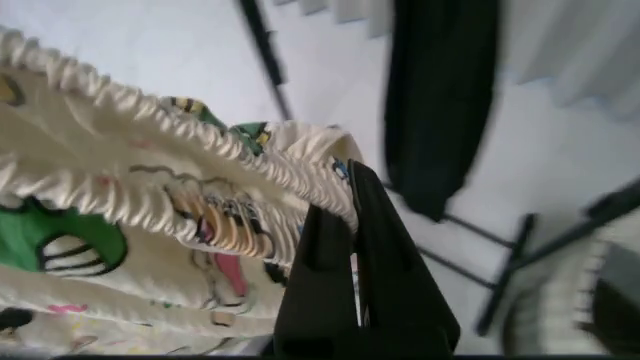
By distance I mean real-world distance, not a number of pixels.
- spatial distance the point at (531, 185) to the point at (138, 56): 1.83 meters.
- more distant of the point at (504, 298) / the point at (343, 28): The point at (343, 28).
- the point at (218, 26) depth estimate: 1.60 meters.
